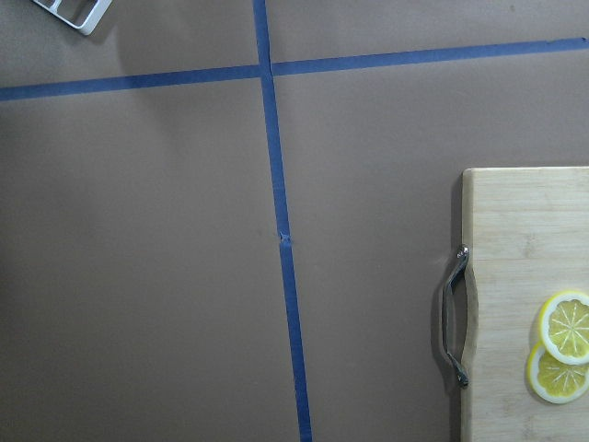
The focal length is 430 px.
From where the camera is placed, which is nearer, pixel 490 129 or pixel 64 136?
pixel 64 136

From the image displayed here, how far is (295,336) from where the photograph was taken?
1.137ft

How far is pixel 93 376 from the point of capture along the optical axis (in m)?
0.336

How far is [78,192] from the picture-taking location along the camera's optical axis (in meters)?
0.327

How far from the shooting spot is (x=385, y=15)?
337mm

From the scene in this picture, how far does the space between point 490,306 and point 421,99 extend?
0.568 ft

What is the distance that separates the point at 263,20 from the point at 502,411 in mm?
364

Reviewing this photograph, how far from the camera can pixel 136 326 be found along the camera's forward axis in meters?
0.337

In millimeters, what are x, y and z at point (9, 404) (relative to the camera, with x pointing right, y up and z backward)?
(-223, -142, -333)

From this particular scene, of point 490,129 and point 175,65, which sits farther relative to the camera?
point 490,129

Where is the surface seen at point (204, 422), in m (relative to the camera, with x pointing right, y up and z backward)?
(-0.073, -0.160, -0.345)

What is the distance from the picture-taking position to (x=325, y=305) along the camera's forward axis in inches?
13.65

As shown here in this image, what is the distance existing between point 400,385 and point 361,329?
5.9cm

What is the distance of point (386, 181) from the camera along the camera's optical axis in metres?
0.345

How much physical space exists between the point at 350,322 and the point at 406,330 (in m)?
0.047

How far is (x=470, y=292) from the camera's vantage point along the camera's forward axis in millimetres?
346

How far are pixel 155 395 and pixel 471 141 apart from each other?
32.6cm

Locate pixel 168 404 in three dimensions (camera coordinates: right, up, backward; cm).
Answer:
(-10.1, -14.5, -34.2)

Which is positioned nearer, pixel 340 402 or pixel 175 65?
pixel 175 65

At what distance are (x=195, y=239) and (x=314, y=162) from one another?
0.366 ft

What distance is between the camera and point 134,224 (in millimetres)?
332
